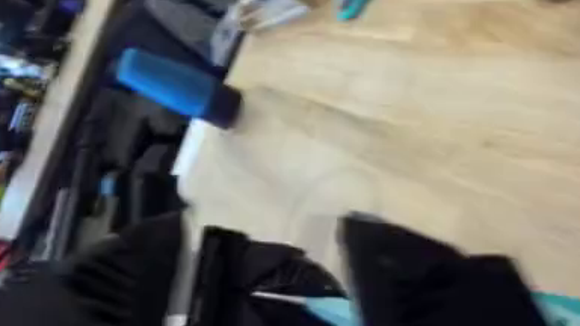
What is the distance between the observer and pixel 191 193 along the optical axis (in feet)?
3.195

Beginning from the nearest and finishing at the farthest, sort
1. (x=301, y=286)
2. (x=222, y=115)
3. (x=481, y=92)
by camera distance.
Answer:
1. (x=301, y=286)
2. (x=481, y=92)
3. (x=222, y=115)

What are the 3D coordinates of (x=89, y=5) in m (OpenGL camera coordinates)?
(-0.988, 0.779, -2.703)

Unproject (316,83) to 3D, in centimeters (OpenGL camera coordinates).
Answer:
(3.5, 10.6, -75.1)

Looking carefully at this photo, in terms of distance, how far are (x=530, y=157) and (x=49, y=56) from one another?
10.192 feet

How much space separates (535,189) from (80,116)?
2041 millimetres

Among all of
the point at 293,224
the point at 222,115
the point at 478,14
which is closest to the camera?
the point at 478,14

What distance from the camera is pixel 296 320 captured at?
0.446 metres

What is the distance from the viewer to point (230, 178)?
867mm

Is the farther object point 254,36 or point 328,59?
point 254,36

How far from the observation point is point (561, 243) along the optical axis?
0.395 m

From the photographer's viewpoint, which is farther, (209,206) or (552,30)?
(209,206)

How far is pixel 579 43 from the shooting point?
44.2 cm

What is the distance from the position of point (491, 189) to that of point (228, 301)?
234 millimetres

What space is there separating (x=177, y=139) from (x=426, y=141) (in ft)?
5.870

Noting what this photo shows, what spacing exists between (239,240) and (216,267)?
0.101 feet

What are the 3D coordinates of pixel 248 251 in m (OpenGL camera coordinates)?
(-0.036, -0.076, -0.468)

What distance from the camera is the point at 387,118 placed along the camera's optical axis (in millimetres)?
601

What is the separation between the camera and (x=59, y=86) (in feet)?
8.517

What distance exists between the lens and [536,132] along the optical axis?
1.458 feet

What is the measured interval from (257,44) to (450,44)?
0.459 m

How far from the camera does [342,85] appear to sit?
0.697 metres
